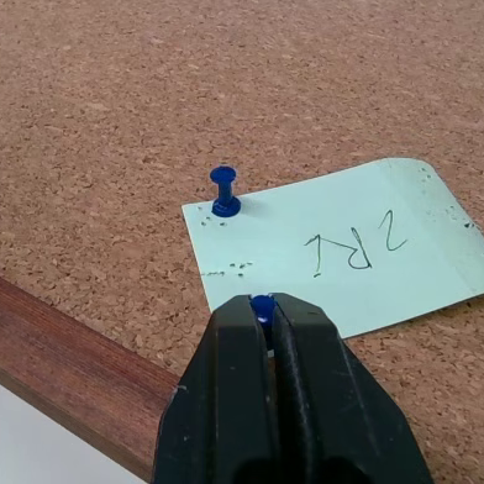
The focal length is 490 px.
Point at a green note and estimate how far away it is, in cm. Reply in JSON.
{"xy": [373, 242], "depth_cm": 12.3}
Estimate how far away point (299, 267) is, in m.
0.119
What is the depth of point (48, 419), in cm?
11.0
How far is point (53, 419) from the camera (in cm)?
10.8
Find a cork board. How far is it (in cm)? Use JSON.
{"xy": [36, 117], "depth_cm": 16.1}
